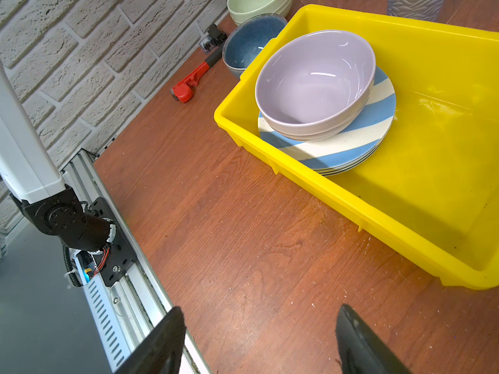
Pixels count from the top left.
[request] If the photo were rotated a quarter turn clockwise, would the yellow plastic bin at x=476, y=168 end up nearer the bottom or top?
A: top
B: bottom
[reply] B: bottom
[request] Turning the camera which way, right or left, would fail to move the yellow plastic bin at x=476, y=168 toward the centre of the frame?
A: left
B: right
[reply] A: left
